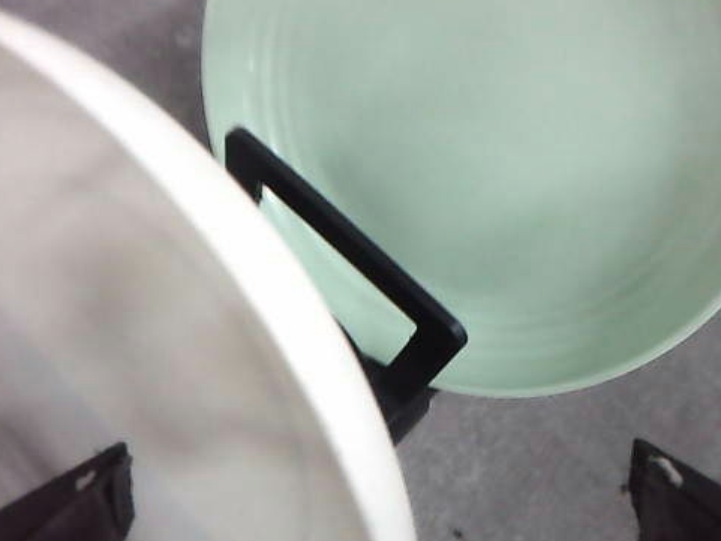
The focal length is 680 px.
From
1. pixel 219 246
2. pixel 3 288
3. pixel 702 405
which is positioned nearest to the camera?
pixel 219 246

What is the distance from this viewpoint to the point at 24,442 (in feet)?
0.658

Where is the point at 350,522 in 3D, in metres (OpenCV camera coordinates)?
(-0.002, 0.046, 0.122)

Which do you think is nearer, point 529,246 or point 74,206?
point 74,206

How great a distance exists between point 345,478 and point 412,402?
157 mm

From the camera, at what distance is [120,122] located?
94mm

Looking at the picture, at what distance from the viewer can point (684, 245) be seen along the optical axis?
206mm

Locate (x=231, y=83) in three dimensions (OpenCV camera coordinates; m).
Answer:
(-0.048, -0.071, 0.262)

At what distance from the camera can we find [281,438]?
0.443 ft

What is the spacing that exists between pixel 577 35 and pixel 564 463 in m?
0.170

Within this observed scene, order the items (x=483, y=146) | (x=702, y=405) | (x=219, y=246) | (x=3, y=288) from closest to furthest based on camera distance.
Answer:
(x=219, y=246)
(x=3, y=288)
(x=483, y=146)
(x=702, y=405)

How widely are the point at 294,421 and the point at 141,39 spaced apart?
0.885 ft

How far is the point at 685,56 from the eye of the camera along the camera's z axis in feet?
0.637

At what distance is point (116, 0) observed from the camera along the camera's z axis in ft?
1.135

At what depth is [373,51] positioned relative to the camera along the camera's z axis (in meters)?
0.248

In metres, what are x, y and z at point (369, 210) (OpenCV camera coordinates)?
(0.004, -0.023, 0.264)

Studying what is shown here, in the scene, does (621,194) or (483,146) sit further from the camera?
(483,146)

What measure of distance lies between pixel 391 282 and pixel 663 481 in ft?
0.436

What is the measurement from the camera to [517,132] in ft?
0.761

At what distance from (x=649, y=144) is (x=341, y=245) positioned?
102 mm

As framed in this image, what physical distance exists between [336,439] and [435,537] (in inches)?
7.36

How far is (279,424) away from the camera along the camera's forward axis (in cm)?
13.4

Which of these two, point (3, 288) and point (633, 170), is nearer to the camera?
point (3, 288)
